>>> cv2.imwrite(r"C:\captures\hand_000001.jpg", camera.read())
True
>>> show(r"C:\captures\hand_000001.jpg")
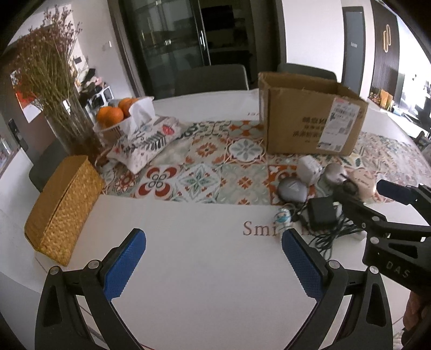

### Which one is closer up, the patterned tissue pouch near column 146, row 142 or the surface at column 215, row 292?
surface at column 215, row 292

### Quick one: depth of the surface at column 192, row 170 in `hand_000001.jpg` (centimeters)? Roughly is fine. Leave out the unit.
36

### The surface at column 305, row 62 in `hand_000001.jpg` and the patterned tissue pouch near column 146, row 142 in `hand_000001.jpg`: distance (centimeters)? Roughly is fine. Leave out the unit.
156

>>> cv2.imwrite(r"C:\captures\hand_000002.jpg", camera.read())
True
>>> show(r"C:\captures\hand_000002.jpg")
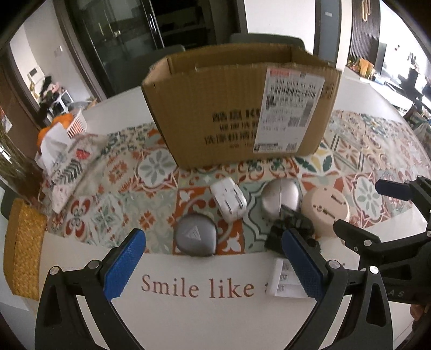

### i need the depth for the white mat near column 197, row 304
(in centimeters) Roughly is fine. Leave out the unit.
16

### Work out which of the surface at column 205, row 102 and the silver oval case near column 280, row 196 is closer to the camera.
surface at column 205, row 102

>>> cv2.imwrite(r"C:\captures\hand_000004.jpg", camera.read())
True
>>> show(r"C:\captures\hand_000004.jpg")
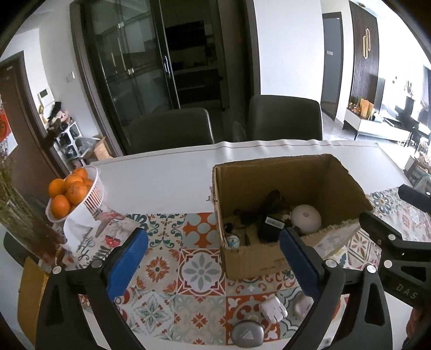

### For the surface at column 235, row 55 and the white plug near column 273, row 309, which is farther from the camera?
surface at column 235, row 55

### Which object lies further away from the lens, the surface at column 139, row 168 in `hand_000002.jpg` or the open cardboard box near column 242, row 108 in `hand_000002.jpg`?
surface at column 139, row 168 in `hand_000002.jpg`

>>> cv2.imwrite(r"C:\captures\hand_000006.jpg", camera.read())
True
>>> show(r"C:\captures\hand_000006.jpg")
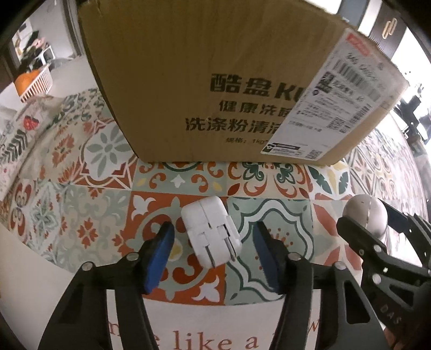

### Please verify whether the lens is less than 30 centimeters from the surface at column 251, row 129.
yes

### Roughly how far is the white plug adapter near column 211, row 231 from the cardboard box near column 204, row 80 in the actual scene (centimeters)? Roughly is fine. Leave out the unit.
9

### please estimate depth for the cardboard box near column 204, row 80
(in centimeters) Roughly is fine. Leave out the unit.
8

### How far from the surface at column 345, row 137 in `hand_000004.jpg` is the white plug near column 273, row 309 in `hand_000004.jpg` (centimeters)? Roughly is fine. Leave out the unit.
274

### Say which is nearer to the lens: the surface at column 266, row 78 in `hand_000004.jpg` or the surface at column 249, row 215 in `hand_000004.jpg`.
surface at column 249, row 215 in `hand_000004.jpg`

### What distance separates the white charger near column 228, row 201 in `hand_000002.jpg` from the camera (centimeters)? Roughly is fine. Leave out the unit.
18

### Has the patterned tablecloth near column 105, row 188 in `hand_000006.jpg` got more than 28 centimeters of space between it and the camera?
no

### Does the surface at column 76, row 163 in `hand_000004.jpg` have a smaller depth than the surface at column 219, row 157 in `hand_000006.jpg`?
no

